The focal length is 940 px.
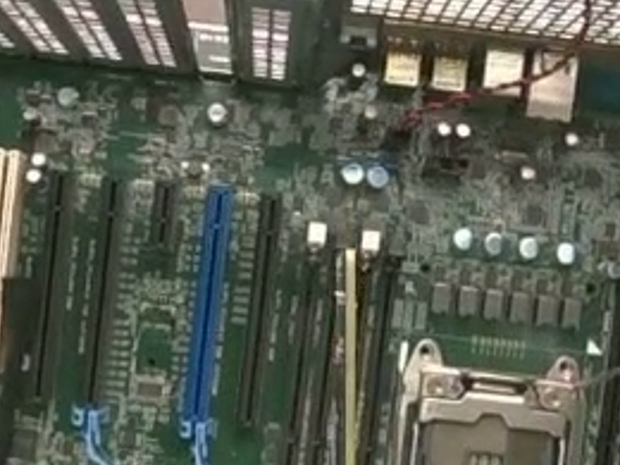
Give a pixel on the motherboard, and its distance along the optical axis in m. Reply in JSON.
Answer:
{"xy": [146, 354], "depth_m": 0.365}

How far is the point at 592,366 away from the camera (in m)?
0.373

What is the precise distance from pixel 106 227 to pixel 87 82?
0.058m

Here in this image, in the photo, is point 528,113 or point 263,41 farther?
point 528,113

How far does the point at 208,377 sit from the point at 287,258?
56 mm

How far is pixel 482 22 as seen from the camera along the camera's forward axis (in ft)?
1.106

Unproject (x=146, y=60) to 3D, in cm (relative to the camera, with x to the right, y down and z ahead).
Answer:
(-6.2, -6.4, 36.0)

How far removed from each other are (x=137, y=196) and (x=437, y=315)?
4.99 inches

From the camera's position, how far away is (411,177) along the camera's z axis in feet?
1.233

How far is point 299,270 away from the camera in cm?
36.9

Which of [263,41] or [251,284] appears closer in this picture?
[263,41]

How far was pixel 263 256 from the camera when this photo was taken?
0.366m

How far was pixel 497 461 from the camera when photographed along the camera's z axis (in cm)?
36.5

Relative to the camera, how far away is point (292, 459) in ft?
1.190

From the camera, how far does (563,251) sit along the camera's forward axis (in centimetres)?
36.9

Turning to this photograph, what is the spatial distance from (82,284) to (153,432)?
0.211 ft

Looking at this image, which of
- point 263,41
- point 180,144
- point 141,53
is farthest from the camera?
point 180,144

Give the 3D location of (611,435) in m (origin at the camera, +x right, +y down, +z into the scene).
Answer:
(0.120, 0.081, 0.370)
